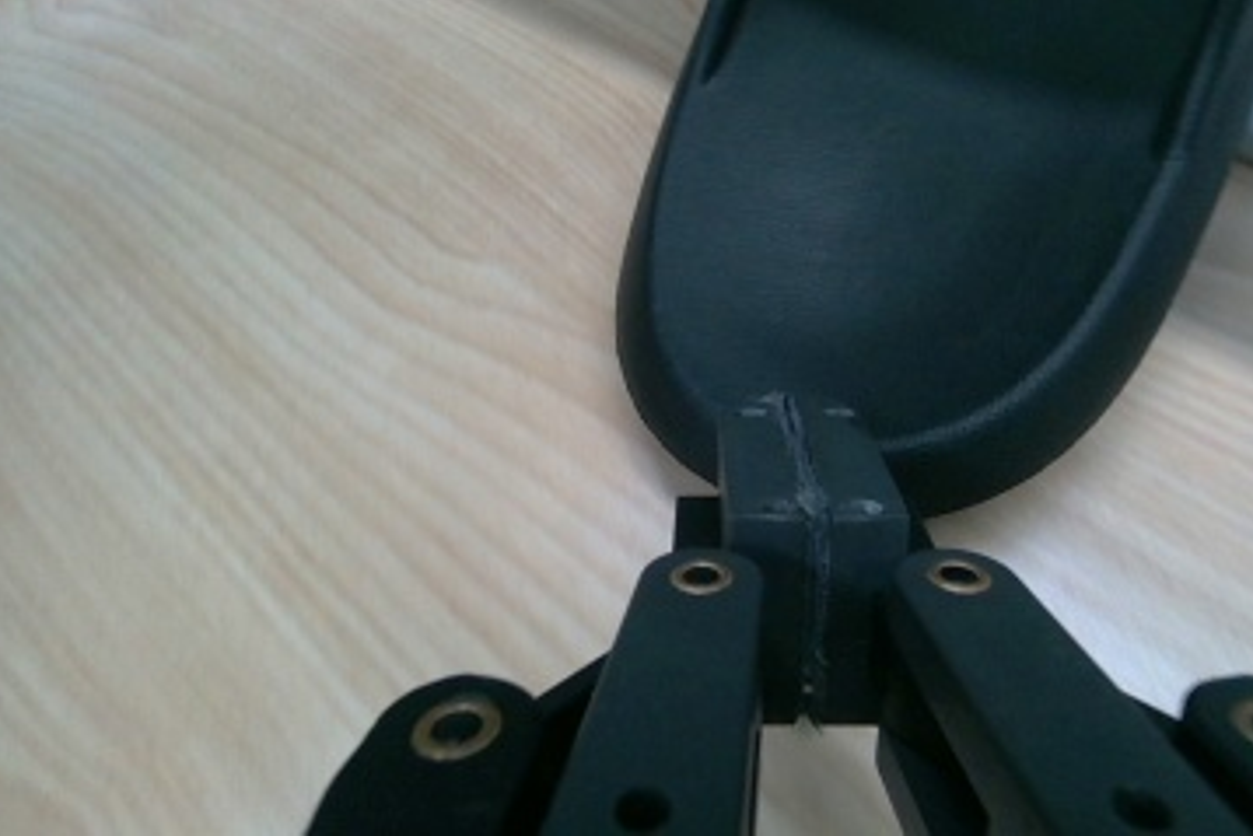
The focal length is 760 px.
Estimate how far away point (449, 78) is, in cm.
20.4
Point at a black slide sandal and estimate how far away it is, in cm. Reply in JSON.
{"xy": [943, 159], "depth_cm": 12.9}
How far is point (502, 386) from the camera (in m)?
0.153
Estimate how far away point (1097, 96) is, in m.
0.120
